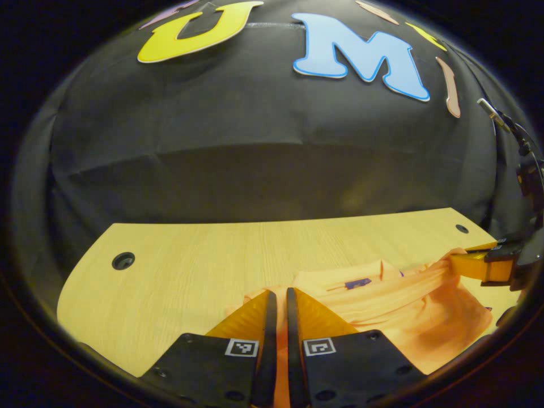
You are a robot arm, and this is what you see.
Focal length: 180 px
How far back is the spot at (280, 207) relative to the shirt at (416, 306), as seen by the camera?
A. 0.489 m B. 0.972 m C. 0.246 m
C. 0.246 m
Depth reading at the spot at (311, 330)?
A. 0.023 m B. 0.052 m C. 0.035 m D. 0.077 m
D. 0.077 m
What's the range from the camera to the spot at (233, 339)?
A. 0.064 m B. 0.129 m
A. 0.064 m
Which one's nearer, the spot at (427, 189) or the spot at (232, 108)?
A. the spot at (427, 189) B. the spot at (232, 108)
B. the spot at (232, 108)
Which sits in front relative to the camera, the spot at (270, 304) or the spot at (337, 143)?
A. the spot at (270, 304) B. the spot at (337, 143)
A. the spot at (270, 304)
Let me check the distance from the spot at (270, 304) to the shirt at (416, 306).
A. 0.218 m B. 0.145 m C. 0.064 m D. 0.096 m
A. 0.218 m
